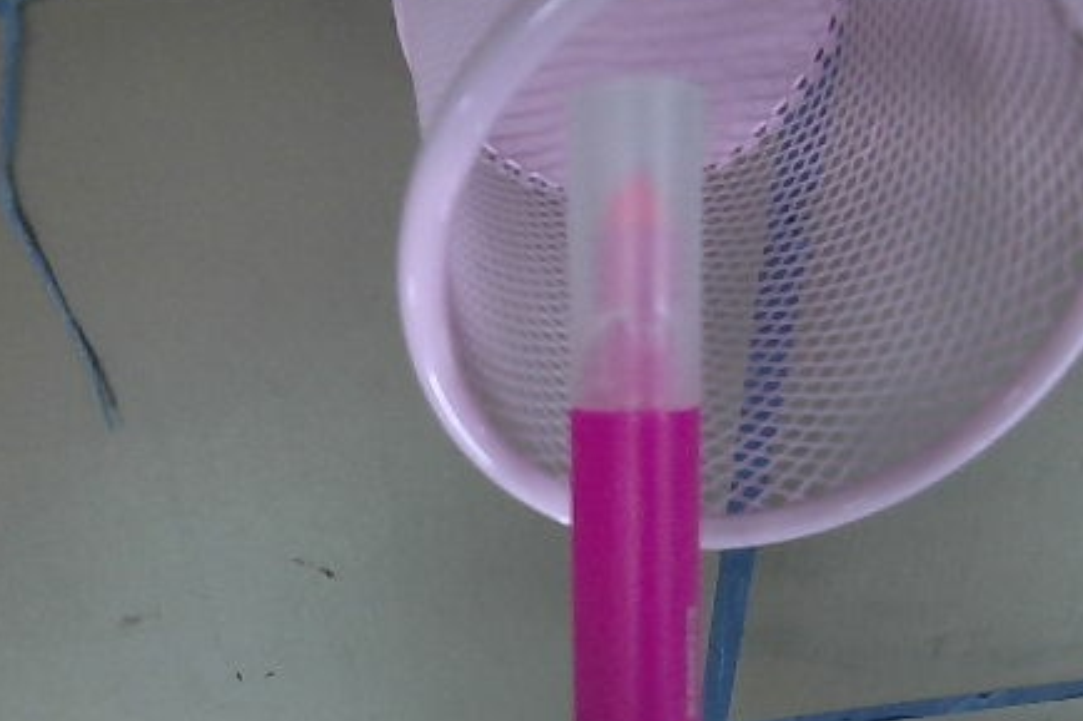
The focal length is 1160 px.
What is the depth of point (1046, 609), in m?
0.35
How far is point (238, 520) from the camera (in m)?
0.28
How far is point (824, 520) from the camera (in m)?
0.17
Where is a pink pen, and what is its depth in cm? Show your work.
Position in the image: (635, 128)
Edge pixels: (574, 598), (696, 598)
Apparent size = 696 - 574 = 122 px
Real size ~ 1.5 cm
Distance from the camera = focal length * real size / apparent size = 1160 * 1.5 / 122 = 14.3 cm
